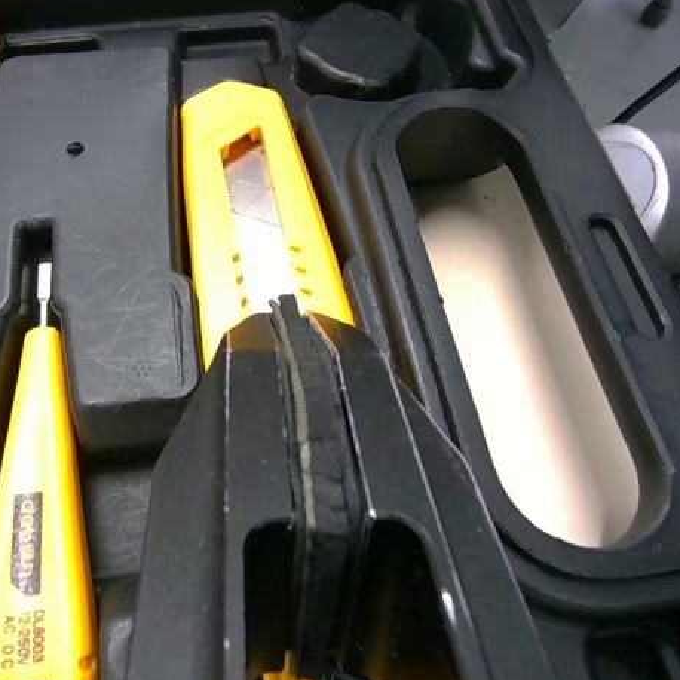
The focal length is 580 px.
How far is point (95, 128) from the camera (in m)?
0.125
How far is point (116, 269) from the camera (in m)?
0.106
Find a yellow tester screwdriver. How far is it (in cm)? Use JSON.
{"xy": [31, 646], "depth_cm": 7.6}
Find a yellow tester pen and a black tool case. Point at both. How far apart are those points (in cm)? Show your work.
Yellow tester pen: pixel (260, 244), depth ~ 11.1 cm
Black tool case: pixel (74, 129), depth ~ 12.6 cm
Gap across the image ~ 4.9 cm
Depth gap = 12.6 - 11.1 = 1.5 cm
Distance = sqrt(gap across the image**2 + depth gap**2) = sqrt(4.9**2 + 1.5**2) = 5.1 cm
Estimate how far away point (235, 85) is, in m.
0.131
